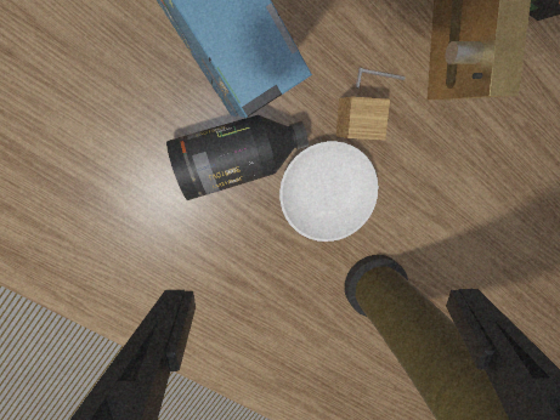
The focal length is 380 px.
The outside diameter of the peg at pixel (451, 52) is 0.021 metres.
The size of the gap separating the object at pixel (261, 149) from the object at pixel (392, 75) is 0.090 metres.
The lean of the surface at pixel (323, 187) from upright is 90 deg.
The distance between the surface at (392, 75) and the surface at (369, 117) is 0.079 metres.
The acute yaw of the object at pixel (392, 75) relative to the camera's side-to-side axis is 8 deg.
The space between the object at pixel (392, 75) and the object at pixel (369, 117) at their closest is 0.014 metres.
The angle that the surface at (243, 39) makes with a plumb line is 90 deg.
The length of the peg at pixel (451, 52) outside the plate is 0.029 metres.
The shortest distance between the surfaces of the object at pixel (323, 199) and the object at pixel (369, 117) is 0.006 metres.
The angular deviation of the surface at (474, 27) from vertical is 0 deg.
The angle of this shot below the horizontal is 73 deg.
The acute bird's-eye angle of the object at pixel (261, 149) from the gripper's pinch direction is 16 deg.
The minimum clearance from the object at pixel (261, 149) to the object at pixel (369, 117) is 0.047 metres.
